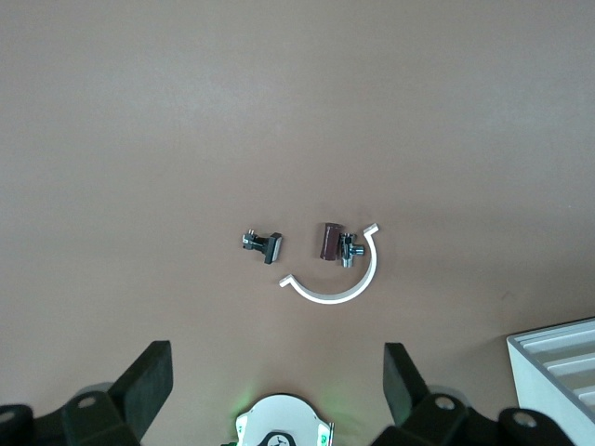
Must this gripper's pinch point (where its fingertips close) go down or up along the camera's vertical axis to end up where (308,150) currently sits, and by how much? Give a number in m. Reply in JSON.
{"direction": "up", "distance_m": 0.191}

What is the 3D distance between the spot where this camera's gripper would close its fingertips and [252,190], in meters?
0.48

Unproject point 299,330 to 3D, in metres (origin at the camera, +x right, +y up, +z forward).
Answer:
(-0.001, -0.195, 0.678)

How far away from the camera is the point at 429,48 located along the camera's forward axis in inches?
21.95

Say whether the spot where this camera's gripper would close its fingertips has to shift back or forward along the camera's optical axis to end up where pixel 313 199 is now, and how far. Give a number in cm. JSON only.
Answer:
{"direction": "forward", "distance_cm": 45.7}

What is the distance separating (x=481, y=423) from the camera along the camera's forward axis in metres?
0.10

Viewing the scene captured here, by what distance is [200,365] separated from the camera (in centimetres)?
70.6

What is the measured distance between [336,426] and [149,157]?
2.058 ft

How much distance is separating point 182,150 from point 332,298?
1.206 feet

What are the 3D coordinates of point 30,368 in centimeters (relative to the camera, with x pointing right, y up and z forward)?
(-55.0, -28.8, 72.8)

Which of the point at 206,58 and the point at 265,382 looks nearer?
the point at 206,58

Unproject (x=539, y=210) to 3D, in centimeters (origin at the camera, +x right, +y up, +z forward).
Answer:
(40.6, 2.8, 60.6)

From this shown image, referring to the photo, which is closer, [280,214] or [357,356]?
[280,214]

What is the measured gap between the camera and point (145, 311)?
2.249 feet

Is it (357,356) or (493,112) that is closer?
(493,112)

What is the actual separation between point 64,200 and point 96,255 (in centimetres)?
11.2

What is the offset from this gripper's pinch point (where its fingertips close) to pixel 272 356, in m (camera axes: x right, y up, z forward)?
(-0.043, -0.187, 0.529)

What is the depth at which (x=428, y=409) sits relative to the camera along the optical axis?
0.345 feet

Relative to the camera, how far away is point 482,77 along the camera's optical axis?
563 millimetres

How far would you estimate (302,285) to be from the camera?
2.150 feet

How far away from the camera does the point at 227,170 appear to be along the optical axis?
61.7cm

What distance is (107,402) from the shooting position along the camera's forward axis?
4.36 inches

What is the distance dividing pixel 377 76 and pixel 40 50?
0.55 m

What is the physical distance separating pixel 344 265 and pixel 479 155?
0.946 feet

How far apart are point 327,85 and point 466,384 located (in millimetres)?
606
